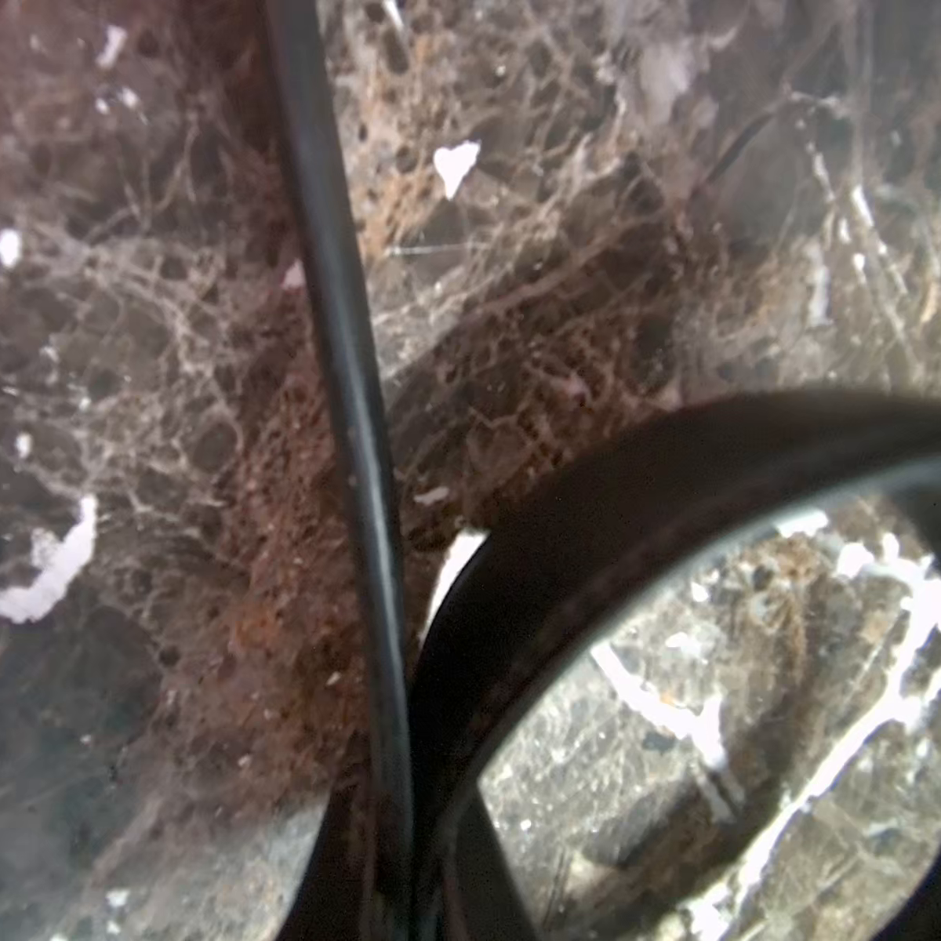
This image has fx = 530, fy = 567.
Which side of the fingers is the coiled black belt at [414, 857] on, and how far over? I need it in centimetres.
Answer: right: 0.1 centimetres
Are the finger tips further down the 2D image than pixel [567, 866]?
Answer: no
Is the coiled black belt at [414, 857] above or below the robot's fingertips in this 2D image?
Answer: below
